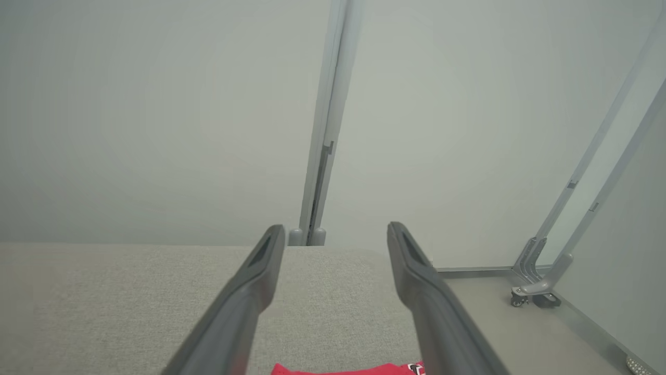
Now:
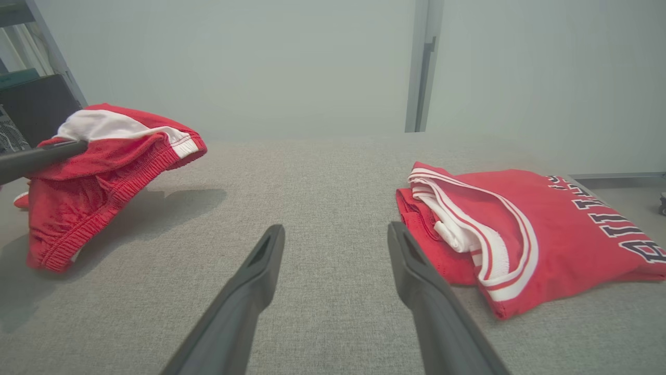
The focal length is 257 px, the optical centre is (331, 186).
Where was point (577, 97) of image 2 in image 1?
[452, 203]
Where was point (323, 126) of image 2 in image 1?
[203, 206]
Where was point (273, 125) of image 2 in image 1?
[134, 199]
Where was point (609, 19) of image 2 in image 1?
[478, 144]
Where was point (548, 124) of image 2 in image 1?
[429, 222]
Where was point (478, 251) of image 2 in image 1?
out of view
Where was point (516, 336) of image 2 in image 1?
out of view
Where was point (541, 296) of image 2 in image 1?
out of view
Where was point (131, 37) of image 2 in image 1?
out of view
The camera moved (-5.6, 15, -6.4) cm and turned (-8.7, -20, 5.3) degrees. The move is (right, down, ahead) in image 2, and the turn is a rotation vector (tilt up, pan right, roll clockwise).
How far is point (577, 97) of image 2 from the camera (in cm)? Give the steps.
In image 1: (452, 203)
Lens distortion: too large to triangulate
Estimated depth ≈ 72.5 cm
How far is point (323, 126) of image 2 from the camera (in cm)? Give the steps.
In image 1: (203, 206)
Lens distortion: small
With the camera's turn undone = (203, 206) rotated by (8.7, 20, -5.3) degrees = (302, 173)
Shift in y = 173 - 126 = 47 px
Pixels from centre = 173 - 186 = -13 px
Depth = (focal length × move down - pixels from centre × move ahead) / shift = (257 × 15 - (-13) × (-6.4)) / 47 = (3855 - 83.2) / 47 = 3771.8 / 47 = 80.3 cm
